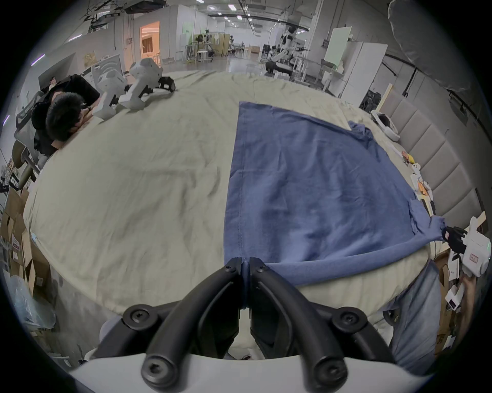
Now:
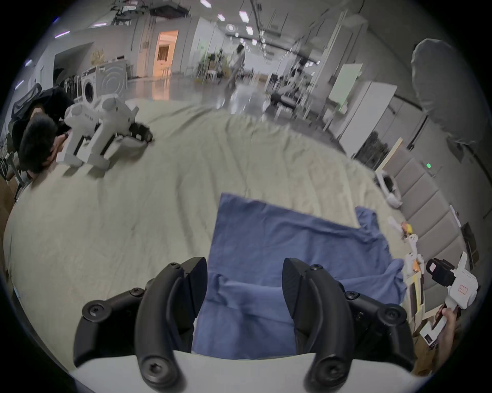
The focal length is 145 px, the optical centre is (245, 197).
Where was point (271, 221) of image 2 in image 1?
[277, 114]
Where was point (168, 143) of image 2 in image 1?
[190, 88]
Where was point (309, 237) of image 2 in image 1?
[309, 124]
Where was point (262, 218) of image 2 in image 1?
[271, 112]
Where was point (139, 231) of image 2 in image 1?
[183, 120]
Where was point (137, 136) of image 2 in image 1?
[165, 86]
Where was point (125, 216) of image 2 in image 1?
[170, 117]
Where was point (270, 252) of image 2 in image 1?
[280, 125]
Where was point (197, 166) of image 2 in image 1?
[217, 94]
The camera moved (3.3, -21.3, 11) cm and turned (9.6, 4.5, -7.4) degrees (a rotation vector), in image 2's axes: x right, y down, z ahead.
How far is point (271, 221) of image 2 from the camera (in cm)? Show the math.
Same point in image 1: (277, 114)
Lens distortion: too large to triangulate
Depth by eye ≈ 29.6 cm
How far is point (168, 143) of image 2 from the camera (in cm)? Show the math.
Same point in image 1: (190, 88)
Lens distortion: too large to triangulate
Depth by eye ≈ 38.2 cm
